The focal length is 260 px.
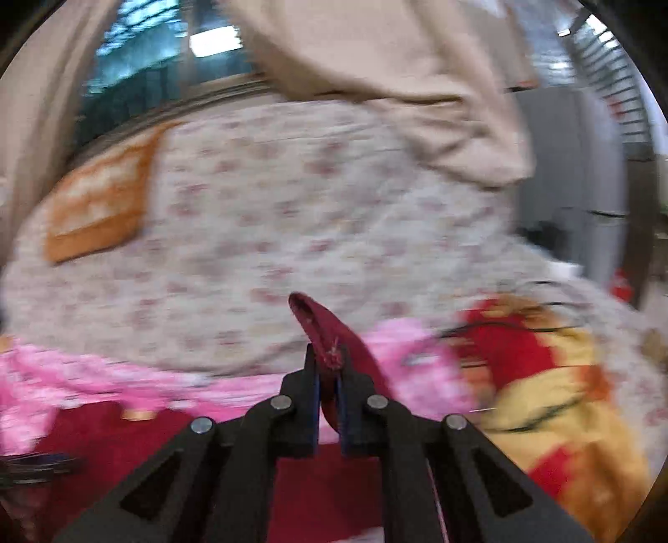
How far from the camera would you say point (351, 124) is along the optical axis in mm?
397

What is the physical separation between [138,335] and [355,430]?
0.445m

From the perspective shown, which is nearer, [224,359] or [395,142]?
[224,359]

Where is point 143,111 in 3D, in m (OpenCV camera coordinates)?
(-0.604, -0.587, 0.550)

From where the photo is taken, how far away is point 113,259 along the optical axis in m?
0.387

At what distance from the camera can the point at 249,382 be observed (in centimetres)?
34.4

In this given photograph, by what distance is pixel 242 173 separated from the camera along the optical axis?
0.390m

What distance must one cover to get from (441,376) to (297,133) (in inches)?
17.06

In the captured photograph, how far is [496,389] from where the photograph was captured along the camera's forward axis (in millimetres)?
194

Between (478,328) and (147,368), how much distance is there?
49.4 cm

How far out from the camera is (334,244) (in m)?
0.412

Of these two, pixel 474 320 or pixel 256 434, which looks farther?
pixel 474 320

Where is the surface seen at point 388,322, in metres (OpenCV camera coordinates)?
(0.097, 0.054, 0.361)

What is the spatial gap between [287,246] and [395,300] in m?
0.193

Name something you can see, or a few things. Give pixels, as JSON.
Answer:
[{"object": "orange cushion", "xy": [96, 209]}]

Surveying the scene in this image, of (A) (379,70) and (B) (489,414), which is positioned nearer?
(B) (489,414)

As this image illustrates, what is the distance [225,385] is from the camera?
0.336 m

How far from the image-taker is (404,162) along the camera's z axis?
16.32 inches
